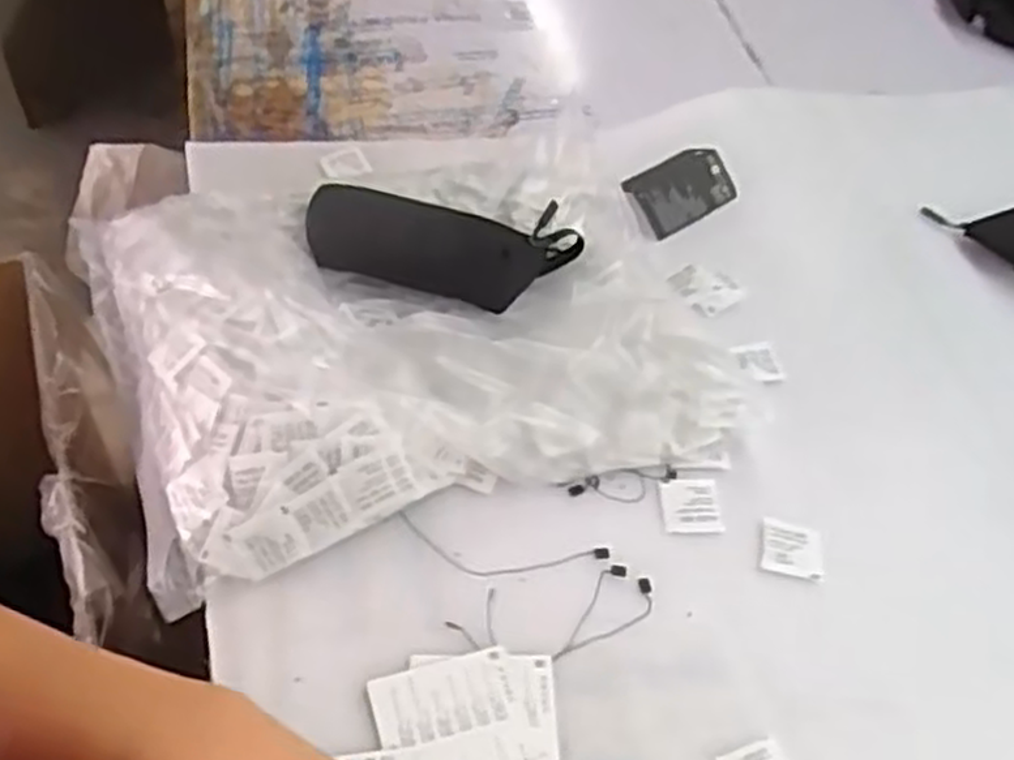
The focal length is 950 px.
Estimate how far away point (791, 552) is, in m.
0.653
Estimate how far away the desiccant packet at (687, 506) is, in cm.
67.6
